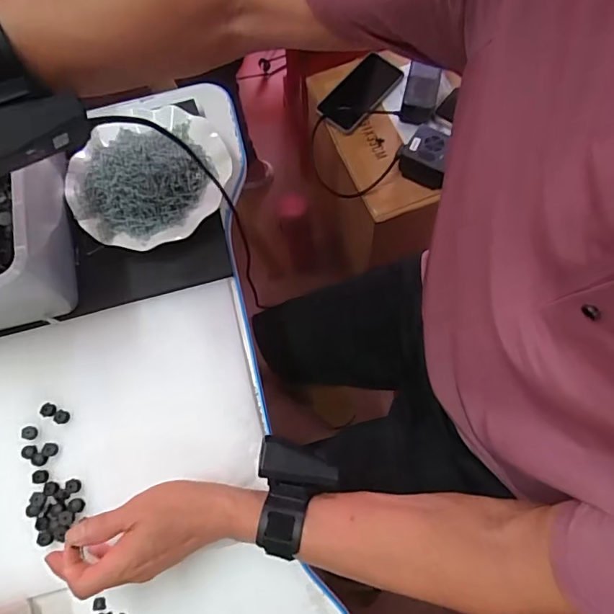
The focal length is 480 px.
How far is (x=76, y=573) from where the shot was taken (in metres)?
0.386

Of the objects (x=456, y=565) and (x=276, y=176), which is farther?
(x=276, y=176)

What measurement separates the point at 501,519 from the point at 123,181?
1.555 ft

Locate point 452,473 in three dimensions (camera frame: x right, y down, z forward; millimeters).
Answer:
(160, 182, 527)

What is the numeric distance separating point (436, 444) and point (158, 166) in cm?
43.8

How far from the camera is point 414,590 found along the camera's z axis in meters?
0.348

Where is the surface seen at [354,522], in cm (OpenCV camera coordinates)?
(3.8, 17.1, 38.2)

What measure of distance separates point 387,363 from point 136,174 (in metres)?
0.386

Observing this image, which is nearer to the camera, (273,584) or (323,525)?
(323,525)

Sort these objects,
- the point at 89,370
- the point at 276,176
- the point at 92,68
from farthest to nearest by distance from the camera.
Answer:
the point at 276,176 → the point at 89,370 → the point at 92,68

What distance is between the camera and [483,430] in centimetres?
43.2

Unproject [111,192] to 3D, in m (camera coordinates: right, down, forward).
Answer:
(-0.211, -0.123, 0.517)

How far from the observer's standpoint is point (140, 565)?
385mm

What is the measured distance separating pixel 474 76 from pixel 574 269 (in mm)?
131

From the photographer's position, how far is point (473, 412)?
1.457 ft

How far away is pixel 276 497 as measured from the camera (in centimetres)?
40.8

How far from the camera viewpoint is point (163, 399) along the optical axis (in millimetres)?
511

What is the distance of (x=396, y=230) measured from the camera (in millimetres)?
797

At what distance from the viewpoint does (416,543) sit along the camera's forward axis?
35.8cm

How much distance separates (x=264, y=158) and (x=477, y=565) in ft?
3.777

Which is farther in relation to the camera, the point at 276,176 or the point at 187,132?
the point at 276,176

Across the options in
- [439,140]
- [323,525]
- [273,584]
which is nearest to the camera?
[323,525]

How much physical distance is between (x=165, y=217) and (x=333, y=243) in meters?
0.747
